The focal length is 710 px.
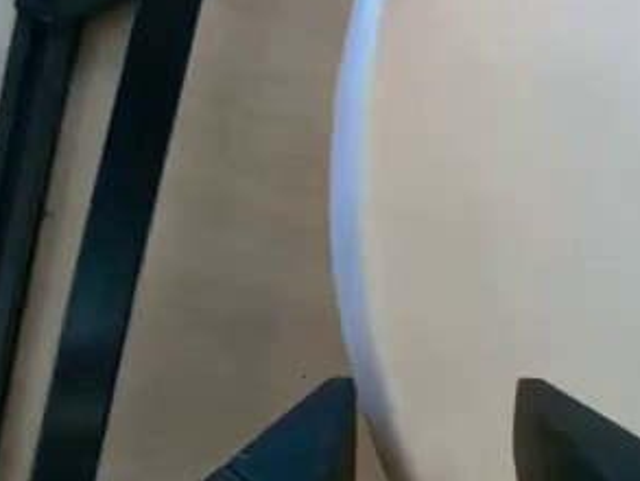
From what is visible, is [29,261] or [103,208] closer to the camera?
[103,208]

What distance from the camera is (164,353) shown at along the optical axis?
0.160 m

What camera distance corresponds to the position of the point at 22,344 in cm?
29.2

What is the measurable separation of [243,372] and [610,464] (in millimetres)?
102

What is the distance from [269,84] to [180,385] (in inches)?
2.84

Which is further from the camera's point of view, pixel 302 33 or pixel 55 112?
pixel 55 112

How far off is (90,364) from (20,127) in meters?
0.196

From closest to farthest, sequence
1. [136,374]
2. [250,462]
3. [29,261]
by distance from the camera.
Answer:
[250,462] → [136,374] → [29,261]

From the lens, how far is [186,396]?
0.159 metres

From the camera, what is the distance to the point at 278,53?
0.170 meters

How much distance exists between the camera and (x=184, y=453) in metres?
0.158

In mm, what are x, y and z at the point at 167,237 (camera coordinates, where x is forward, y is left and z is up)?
(162, 34, 0)

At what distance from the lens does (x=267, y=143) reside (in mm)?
168

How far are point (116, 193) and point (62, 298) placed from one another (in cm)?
18.5

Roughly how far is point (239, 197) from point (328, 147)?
2.4 centimetres

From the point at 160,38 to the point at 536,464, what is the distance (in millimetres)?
92

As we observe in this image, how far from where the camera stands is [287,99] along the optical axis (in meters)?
0.169

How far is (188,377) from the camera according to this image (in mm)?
160

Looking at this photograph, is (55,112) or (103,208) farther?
(55,112)

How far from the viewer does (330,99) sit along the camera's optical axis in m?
0.171

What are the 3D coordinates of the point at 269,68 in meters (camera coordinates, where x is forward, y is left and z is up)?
(0.170, 0.011, 0.040)

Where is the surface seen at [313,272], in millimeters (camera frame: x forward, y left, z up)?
(166, 1, -8)

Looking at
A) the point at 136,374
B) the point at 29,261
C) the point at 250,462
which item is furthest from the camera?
the point at 29,261
